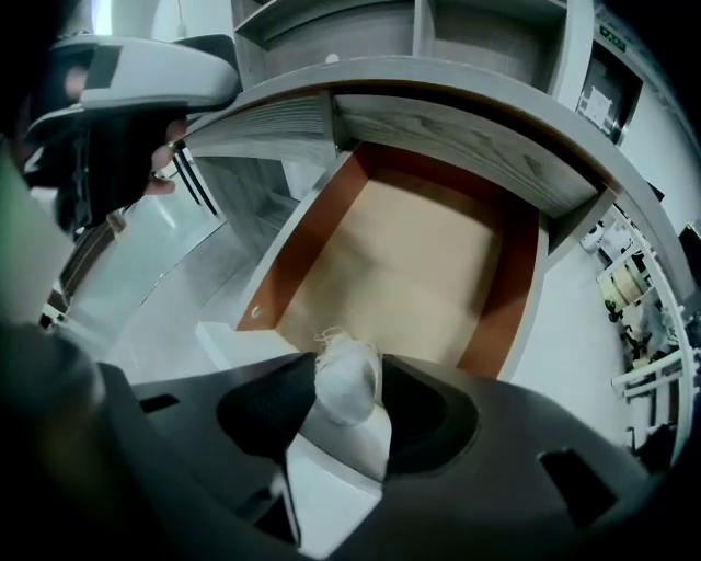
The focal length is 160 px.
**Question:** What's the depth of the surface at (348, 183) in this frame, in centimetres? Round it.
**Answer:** Approximately 16 centimetres.

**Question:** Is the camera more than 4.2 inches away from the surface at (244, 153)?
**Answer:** Yep

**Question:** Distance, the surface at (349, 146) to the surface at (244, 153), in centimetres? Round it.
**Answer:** ~20 centimetres

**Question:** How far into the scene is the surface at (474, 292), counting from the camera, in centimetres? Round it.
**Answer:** The camera is 14 centimetres from the surface at (474, 292).

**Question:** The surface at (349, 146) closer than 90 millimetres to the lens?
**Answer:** Nope

